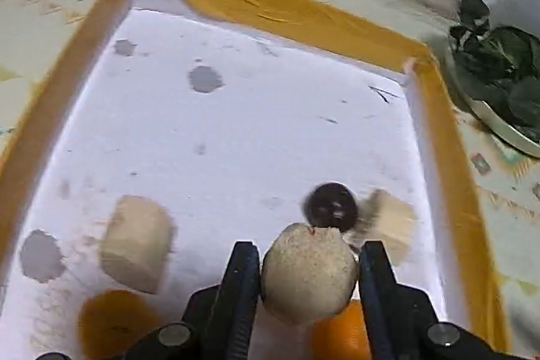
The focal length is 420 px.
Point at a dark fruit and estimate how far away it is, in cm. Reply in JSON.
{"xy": [331, 204], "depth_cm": 21.0}
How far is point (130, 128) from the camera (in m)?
0.21
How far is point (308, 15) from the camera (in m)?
0.29
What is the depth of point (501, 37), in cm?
34.8
